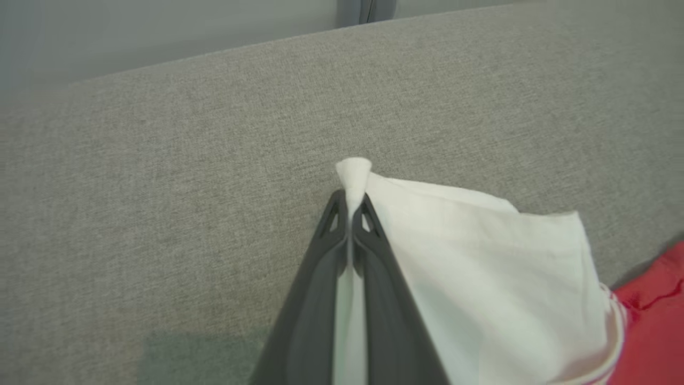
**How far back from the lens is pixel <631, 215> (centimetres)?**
14.1 centimetres

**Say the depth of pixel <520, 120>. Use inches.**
6.1 inches

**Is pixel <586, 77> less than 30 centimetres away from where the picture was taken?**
yes

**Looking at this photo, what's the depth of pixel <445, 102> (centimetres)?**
15.5 centimetres

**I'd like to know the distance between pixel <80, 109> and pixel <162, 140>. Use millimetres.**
58 millimetres

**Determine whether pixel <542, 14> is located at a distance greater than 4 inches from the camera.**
yes

